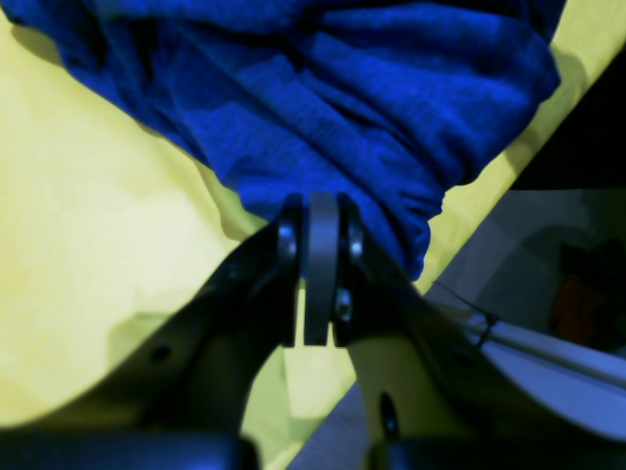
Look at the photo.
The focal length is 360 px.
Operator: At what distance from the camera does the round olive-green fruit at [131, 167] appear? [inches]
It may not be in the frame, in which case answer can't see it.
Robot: can't see it
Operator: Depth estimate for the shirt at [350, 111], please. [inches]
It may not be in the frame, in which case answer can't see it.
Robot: 5.6 in
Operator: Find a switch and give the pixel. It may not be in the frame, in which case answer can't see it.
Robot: can't see it
